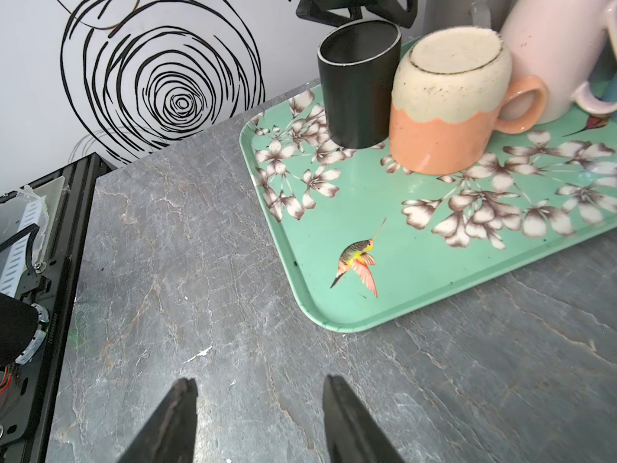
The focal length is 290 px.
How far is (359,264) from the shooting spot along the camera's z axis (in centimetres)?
27.8

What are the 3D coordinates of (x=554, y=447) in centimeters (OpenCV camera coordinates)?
(14.3, 12.0, 20.4)

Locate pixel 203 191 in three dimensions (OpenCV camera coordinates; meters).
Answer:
(-0.143, -0.050, 0.369)

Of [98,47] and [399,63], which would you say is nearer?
[399,63]

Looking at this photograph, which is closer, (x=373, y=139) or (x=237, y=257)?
(x=237, y=257)

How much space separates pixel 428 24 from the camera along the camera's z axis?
0.343 metres

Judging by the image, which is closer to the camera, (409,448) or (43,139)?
(409,448)

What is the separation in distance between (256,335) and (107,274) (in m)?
0.213

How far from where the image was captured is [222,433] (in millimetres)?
223

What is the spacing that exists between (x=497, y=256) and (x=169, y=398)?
0.876 ft

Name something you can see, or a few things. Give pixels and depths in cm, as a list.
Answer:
- peach-and-cream mug (442, 119): 26.3 cm
- bare grey tabletop (189, 236): 33.2 cm
- floral green tray (437, 272): 26.4 cm

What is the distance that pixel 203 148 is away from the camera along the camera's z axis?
0.417 m

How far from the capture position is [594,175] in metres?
0.289

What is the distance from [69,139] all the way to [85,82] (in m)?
0.106

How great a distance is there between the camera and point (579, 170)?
0.294 m

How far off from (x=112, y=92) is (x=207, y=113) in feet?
0.506

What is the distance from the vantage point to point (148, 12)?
368 millimetres

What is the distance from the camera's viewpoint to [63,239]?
36.6 centimetres
